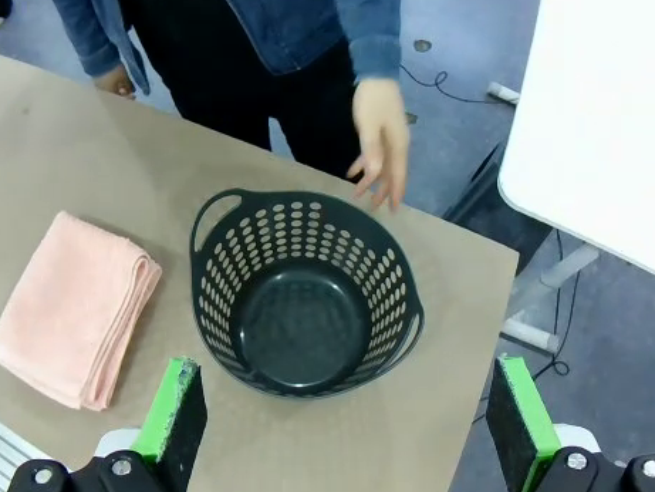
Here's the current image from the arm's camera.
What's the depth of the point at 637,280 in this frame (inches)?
Depth: 70.2 in.
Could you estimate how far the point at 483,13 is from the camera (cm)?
229.2 cm.
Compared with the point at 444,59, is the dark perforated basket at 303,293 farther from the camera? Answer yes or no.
No
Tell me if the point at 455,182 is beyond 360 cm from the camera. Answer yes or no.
No
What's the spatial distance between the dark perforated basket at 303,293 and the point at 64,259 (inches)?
Best guess: 14.5 in.
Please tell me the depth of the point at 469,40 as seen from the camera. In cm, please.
The point at 469,40 sits about 221.1 cm away.
